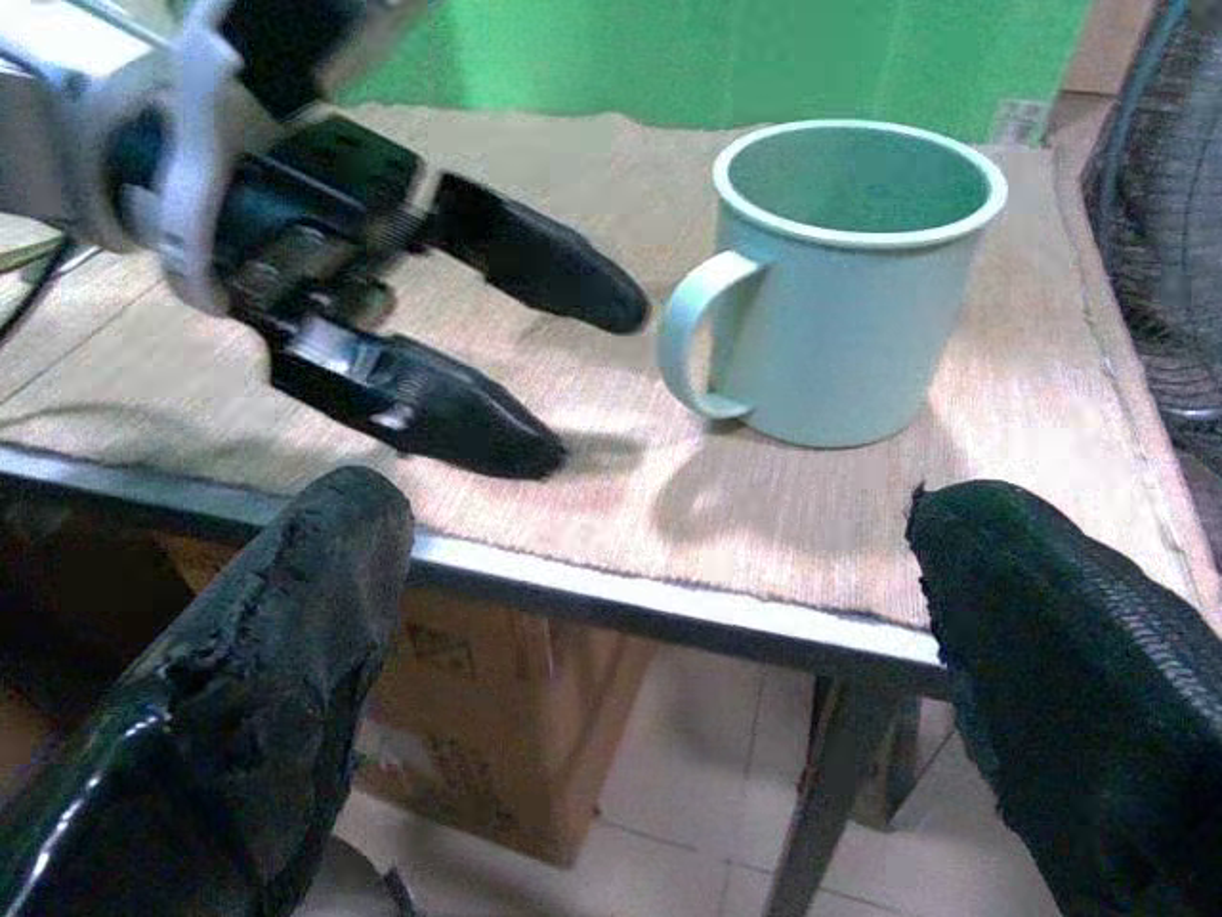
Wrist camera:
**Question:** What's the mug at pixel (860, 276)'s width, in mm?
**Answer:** ~77 mm

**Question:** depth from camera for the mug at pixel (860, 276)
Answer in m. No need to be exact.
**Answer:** ~0.21 m

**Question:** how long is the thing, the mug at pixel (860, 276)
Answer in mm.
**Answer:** ~108 mm

